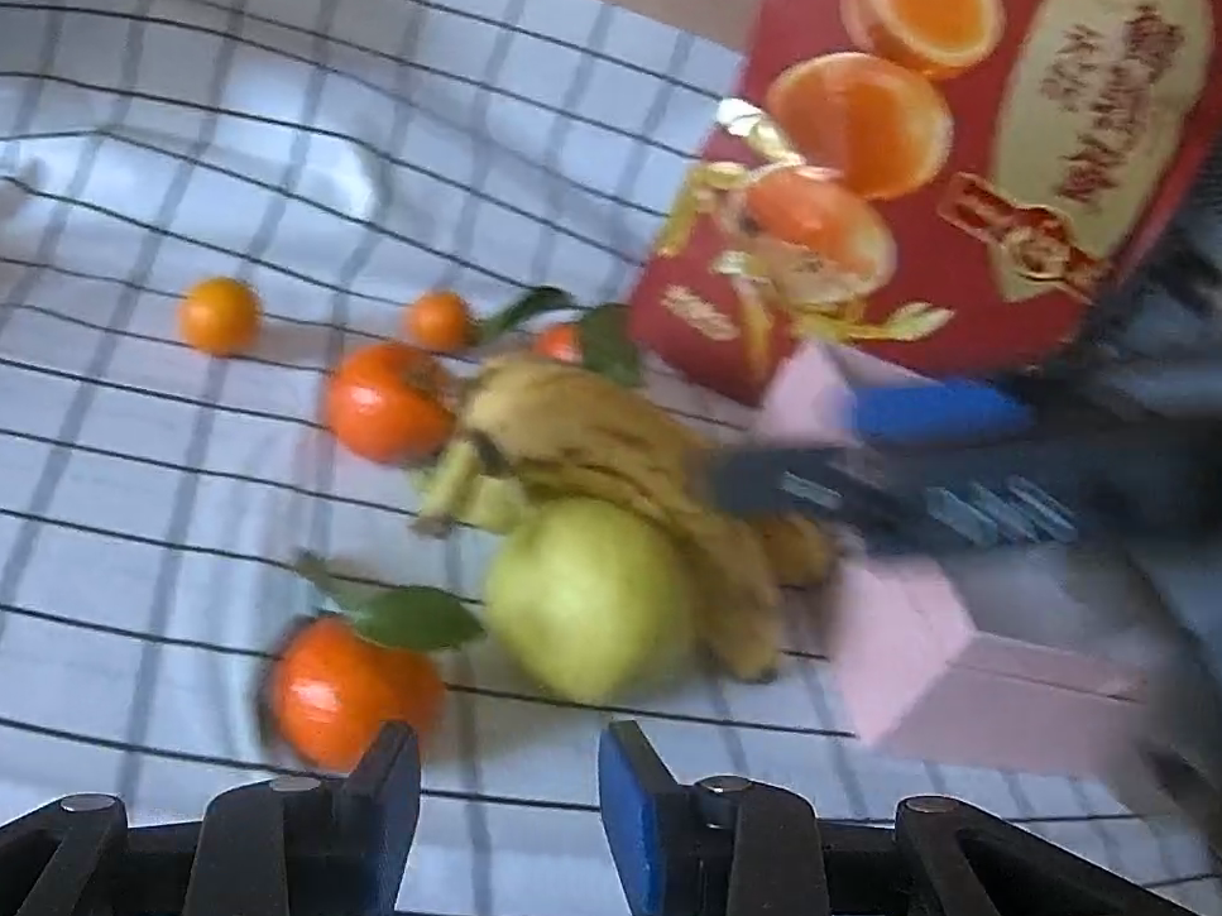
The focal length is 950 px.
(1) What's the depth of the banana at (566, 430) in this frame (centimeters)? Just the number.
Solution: 27.1
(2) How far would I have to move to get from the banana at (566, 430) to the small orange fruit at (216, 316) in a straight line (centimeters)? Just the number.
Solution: 16.4
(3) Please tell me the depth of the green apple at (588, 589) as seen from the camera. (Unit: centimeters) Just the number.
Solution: 26.6
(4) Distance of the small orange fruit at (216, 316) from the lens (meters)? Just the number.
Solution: 0.355
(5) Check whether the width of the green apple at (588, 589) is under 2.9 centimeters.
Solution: nope
